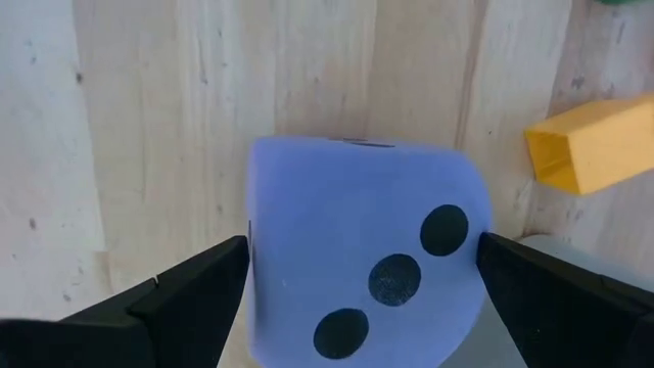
Scanning the photo from left to right, which object comes up first: the soft purple die located at (369,210) or the yellow block located at (591,143)?
the soft purple die
If I want to set a napkin beside the yellow block located at (591,143) on the side away from the soft purple die located at (369,210), which side of the yellow block located at (591,143) is that in the image, left or right?
right
